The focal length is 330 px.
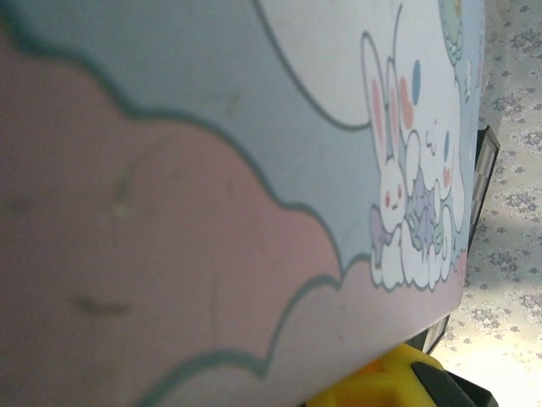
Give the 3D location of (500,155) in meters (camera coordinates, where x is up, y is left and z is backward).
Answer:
(0.092, -0.431, -0.629)

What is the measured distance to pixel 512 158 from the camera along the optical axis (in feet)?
2.026

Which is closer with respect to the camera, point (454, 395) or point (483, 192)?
point (454, 395)

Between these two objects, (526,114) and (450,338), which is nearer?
(526,114)

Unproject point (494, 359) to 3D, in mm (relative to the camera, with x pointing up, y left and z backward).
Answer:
(-292, -415, -620)

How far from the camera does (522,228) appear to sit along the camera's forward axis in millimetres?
604

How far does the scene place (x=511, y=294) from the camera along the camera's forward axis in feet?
1.998

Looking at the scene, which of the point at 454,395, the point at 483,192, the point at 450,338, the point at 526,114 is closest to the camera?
the point at 454,395

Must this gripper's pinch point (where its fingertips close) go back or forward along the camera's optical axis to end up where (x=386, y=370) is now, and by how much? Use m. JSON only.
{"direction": "back", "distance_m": 0.034}

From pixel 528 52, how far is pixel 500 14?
165mm

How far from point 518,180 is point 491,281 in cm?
19.6

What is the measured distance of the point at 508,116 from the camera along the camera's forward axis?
62.2cm

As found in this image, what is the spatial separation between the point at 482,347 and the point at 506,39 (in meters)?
0.590

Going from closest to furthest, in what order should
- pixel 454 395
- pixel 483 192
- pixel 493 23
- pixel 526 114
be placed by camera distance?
1. pixel 454 395
2. pixel 493 23
3. pixel 483 192
4. pixel 526 114

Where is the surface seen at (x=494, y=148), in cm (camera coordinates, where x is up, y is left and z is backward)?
(8.6, -34.3, -51.6)

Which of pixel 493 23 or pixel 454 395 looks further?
pixel 493 23

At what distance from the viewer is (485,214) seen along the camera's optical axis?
639 mm

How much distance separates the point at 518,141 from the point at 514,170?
55mm

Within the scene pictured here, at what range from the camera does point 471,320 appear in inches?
25.41

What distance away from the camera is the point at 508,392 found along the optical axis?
0.605 metres

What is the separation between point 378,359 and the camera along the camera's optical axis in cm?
6.3

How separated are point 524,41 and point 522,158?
21.5 cm

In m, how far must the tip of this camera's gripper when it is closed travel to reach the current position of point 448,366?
0.735

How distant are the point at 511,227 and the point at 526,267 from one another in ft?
0.245

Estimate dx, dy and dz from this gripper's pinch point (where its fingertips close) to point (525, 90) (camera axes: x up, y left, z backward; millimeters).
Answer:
(245, -461, -514)

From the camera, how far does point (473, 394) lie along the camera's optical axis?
0.133m

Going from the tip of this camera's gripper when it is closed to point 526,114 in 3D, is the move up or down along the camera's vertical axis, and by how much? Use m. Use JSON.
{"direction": "up", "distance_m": 0.199}
